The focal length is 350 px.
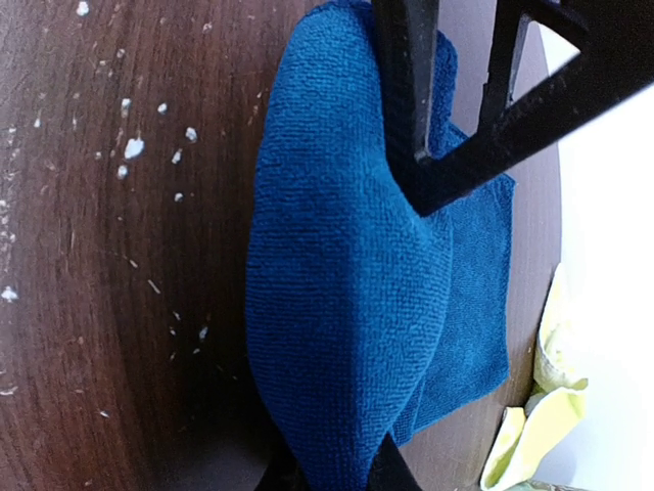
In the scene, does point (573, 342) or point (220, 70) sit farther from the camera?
point (573, 342)

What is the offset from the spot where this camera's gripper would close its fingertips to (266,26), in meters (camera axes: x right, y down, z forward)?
(-0.022, -0.123, 0.001)

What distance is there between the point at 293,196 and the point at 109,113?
0.160ft

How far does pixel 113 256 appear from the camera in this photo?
0.068 metres

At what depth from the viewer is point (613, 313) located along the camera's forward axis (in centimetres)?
36.5

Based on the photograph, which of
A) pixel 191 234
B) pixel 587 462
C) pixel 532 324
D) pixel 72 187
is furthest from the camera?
pixel 587 462

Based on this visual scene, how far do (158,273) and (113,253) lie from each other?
0.040 feet

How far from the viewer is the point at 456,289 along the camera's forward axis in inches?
6.30

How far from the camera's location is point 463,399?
177mm

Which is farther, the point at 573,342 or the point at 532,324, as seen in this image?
the point at 573,342

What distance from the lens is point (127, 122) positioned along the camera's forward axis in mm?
69

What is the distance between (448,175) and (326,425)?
0.059m

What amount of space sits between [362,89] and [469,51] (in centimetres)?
18.0

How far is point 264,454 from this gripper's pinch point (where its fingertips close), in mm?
28

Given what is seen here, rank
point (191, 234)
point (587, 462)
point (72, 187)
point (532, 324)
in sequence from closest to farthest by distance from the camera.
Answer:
point (72, 187) < point (191, 234) < point (532, 324) < point (587, 462)

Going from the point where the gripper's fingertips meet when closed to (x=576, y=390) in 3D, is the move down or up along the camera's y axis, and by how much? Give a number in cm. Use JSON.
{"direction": "down", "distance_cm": 9.3}

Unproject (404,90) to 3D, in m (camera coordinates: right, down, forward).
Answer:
(0.016, -0.034, 0.071)

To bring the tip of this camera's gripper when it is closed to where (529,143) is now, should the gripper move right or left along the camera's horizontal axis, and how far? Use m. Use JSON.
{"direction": "right", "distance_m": 0.035}

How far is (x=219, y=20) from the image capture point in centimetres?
8.2

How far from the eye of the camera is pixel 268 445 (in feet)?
0.322

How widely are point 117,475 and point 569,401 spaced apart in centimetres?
40.2

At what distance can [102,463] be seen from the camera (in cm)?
6.2

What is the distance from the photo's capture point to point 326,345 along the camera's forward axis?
67mm

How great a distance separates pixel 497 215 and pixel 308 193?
161 millimetres

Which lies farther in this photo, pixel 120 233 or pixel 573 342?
pixel 573 342

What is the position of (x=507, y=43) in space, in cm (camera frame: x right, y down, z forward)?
(6.8, -7.8, 10.8)

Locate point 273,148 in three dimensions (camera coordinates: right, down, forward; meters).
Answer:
(-0.013, -0.021, 0.076)
